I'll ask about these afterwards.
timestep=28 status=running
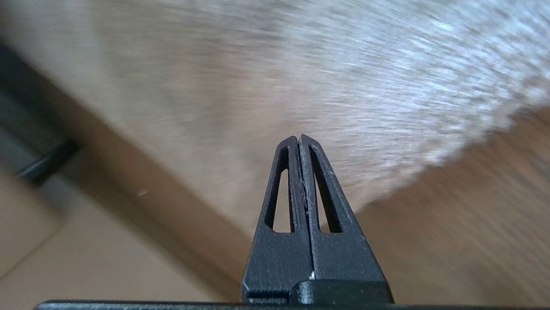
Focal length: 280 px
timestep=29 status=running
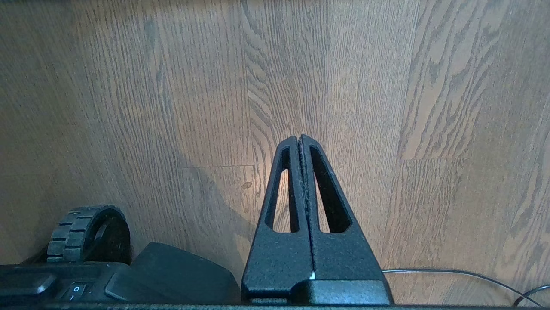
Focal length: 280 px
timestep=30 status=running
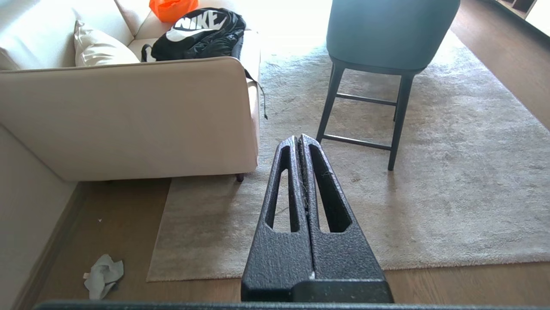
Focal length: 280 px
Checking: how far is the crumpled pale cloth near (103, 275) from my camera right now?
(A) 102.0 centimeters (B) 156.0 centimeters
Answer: (A)
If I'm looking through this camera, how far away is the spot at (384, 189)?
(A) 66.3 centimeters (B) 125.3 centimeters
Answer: (B)
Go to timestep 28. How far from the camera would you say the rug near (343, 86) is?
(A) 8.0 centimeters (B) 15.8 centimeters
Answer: (B)
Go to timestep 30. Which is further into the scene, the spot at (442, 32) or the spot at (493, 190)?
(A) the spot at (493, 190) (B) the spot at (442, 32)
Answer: (A)
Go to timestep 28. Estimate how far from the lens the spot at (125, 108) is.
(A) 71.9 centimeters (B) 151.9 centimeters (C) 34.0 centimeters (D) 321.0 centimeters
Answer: (C)
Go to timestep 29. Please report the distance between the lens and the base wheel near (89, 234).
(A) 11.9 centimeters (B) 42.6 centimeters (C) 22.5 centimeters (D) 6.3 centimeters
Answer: (B)
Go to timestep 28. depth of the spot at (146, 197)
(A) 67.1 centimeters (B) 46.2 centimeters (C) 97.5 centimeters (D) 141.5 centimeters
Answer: (A)
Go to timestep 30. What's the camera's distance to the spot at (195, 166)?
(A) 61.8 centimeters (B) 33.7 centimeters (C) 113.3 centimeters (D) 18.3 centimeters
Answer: (C)
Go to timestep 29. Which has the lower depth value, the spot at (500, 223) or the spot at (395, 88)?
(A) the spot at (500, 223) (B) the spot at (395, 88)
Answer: (B)
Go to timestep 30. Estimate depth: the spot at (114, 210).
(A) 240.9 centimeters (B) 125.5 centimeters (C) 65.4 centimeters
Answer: (B)
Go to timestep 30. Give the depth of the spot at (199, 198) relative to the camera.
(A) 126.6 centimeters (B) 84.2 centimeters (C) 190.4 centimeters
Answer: (A)
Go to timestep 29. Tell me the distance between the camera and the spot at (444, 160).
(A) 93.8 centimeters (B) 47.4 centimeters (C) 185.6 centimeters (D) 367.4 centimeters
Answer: (B)
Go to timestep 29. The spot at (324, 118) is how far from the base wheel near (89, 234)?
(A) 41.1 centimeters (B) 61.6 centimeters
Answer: (A)
